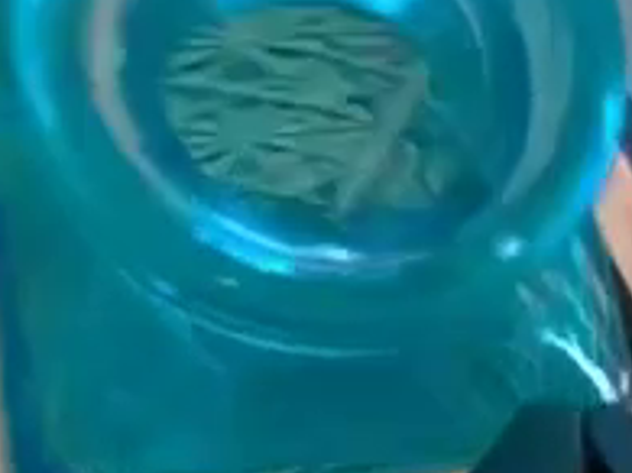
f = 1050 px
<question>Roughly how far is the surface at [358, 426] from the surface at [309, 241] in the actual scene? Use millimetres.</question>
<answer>21</answer>
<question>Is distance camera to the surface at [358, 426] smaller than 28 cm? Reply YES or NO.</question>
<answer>YES</answer>
